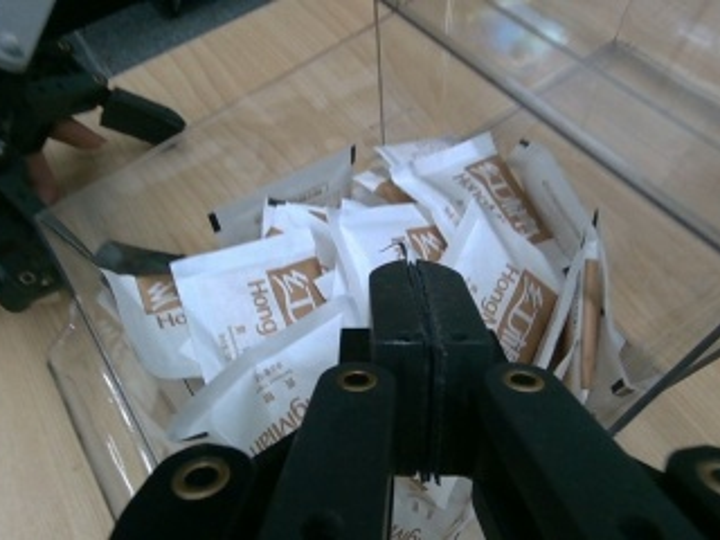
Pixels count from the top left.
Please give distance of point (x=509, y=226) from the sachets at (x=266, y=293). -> Around 3.7 inches.
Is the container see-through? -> Yes, it's clear.
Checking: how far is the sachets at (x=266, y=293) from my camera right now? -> Around 6.6 inches.
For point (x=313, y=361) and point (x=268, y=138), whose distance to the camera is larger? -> Point (x=268, y=138).
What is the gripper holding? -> Nothing that can be seen; its jaws look closed.
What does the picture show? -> A black gripper is over a clear plastic container of white and brown packets on a wooden surface, with another black device at the upper left.
